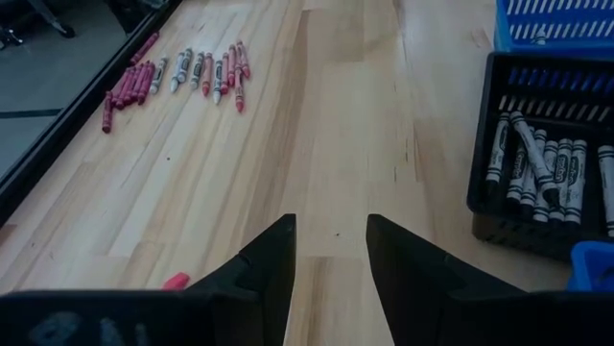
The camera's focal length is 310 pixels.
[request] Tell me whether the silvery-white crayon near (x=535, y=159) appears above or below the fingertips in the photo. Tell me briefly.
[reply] In the photo, the silvery-white crayon near (x=535, y=159) is above the fingertips.
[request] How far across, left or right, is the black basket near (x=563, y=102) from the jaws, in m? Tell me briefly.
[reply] 0.193 m right, more or less.
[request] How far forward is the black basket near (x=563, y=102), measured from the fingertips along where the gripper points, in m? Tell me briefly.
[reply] I'd say 0.155 m.
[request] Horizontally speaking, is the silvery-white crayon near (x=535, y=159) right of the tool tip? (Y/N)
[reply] Y
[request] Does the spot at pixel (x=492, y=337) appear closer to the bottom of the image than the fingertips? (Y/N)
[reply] Y.
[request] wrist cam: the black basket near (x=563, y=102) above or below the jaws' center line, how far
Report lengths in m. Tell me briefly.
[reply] Approximately 0.027 m up.
